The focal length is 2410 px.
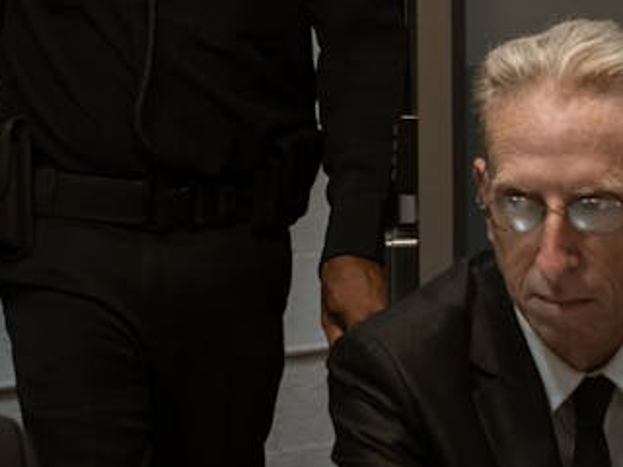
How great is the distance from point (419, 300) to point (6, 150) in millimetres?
1117

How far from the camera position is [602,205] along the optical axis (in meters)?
2.23

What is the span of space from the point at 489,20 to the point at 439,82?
120 mm

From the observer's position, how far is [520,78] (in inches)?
89.0

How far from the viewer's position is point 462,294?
7.62ft

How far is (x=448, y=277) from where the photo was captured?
236cm

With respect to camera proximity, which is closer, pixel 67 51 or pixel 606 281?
pixel 606 281

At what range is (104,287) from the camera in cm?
329

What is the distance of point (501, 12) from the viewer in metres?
3.54

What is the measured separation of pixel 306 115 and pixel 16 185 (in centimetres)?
44

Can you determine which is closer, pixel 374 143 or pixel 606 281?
pixel 606 281

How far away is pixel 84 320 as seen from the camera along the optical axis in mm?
3299

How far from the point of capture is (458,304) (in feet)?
7.59

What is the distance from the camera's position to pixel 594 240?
2.23m

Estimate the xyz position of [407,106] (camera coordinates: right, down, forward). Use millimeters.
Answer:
(143, -189, 3581)

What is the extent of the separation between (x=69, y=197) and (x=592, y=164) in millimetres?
1228

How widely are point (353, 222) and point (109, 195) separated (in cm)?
35

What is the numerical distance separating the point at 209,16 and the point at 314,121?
10.3 inches

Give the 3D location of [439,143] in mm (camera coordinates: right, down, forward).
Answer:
(185, -131, 3504)

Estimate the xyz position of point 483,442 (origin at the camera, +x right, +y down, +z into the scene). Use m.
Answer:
(0.16, 0.19, 2.23)

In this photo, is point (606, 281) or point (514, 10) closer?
point (606, 281)
